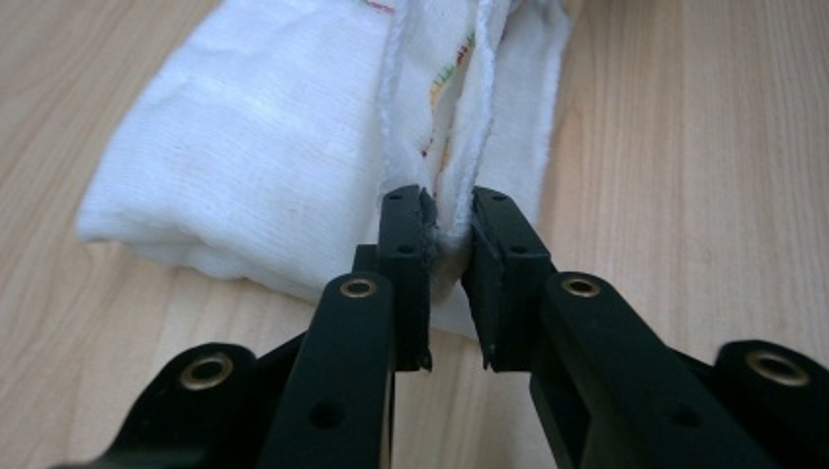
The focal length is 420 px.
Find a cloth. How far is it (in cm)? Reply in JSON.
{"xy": [321, 102], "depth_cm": 12.5}
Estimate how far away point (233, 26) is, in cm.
14.0
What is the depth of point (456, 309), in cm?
11.8
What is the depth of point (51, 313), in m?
0.139
